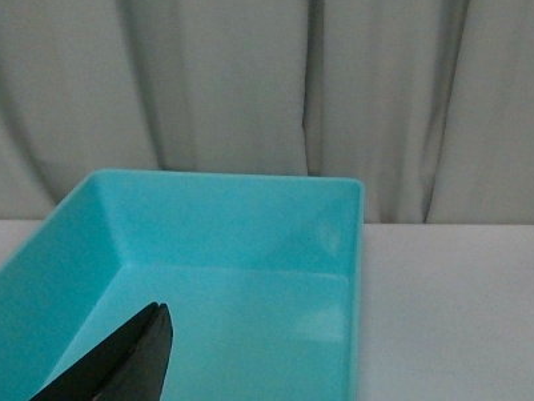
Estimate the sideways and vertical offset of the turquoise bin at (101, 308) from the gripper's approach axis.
left by 20.6 centimetres, down by 24.7 centimetres

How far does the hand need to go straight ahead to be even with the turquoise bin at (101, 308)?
27.4 centimetres

